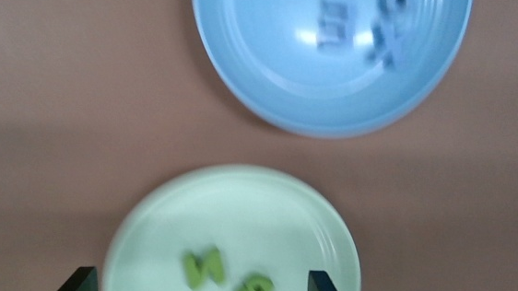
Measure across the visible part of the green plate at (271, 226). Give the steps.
True size ~ 19.1 cm
Opposite edges: (104, 267), (359, 267)
Size in the image = 359 - 104 = 255 px
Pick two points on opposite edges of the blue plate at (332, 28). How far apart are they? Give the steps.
True size ~ 18.6 cm
Opposite edges: (200, 32), (464, 32)
Size in the image = 464 - 200 = 264 px
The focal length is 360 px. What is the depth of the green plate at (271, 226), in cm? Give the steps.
Distance from the camera = focal length * true size / size in the image = 360 * 19.1 / 255 = 27.0 cm
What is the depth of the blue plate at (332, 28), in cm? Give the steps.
Distance from the camera = focal length * true size / size in the image = 360 * 18.6 / 264 = 25.4 cm
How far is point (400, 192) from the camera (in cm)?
29.6
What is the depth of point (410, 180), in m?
0.295
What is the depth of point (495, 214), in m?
0.306
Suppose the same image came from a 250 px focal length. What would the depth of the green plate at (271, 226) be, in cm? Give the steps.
Distance from the camera = focal length * true size / size in the image = 250 * 19.1 / 255 = 18.7 cm
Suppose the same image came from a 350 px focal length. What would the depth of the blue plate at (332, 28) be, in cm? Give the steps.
Distance from the camera = focal length * true size / size in the image = 350 * 18.6 / 264 = 24.7 cm
